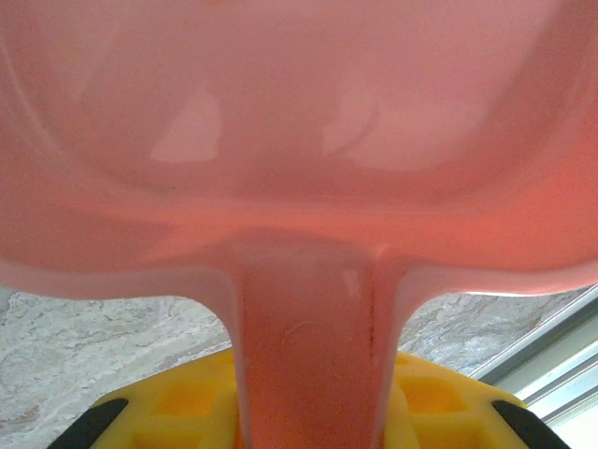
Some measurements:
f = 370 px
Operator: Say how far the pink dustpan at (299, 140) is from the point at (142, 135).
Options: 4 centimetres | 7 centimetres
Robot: 4 centimetres
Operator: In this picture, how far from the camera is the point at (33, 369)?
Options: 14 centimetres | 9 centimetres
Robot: 14 centimetres
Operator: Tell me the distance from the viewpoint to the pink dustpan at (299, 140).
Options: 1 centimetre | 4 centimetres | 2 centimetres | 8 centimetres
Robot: 8 centimetres
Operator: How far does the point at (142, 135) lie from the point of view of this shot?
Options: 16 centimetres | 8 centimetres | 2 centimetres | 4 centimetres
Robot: 8 centimetres
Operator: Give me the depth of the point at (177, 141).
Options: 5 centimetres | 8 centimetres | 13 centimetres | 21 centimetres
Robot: 8 centimetres
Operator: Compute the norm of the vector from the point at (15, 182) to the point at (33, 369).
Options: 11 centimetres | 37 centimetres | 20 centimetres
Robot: 11 centimetres
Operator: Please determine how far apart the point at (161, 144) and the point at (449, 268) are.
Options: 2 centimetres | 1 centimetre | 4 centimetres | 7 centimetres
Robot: 7 centimetres
